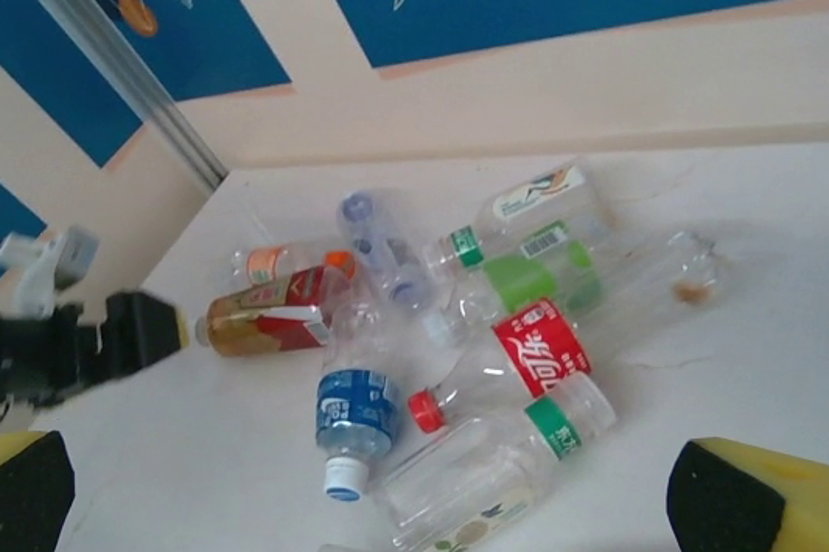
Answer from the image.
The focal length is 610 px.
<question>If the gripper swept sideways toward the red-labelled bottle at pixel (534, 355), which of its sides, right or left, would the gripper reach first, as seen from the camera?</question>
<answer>Left</answer>
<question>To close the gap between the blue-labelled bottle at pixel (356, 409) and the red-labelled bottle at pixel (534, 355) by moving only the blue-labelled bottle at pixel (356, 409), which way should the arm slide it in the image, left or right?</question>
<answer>Right</answer>
